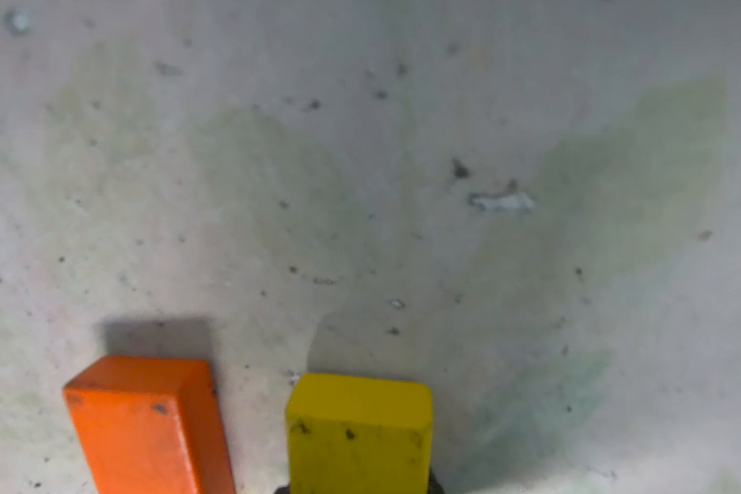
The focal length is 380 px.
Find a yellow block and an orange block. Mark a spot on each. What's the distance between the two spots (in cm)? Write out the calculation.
Yellow block: pixel (356, 442), depth ≈ 7.6 cm
Orange block: pixel (155, 460), depth ≈ 8.9 cm
Gap across the image ≈ 4.8 cm
Depth gap = 8.9 - 7.6 = 1.3 cm
Total distance = sqrt(gap across the image^2 + depth gap^2) = sqrt(4.8^2 + 1.3^2) = 5.0 cm
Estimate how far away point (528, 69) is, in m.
0.06
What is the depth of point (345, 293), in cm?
8.1
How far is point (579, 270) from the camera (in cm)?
7.2
